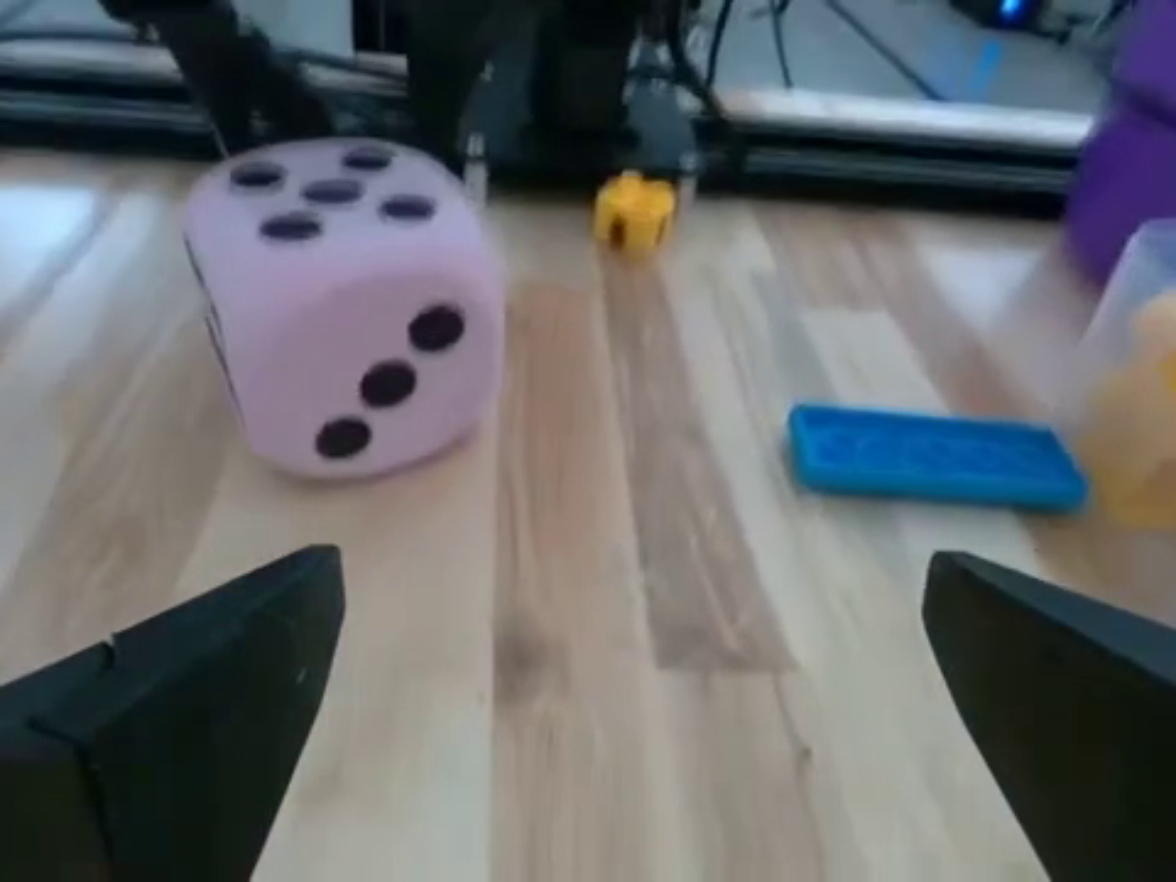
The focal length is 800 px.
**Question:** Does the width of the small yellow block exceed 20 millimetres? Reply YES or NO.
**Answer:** YES

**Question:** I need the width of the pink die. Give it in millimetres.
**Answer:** About 79 millimetres across.

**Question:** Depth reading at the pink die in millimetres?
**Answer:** About 207 millimetres from the camera.

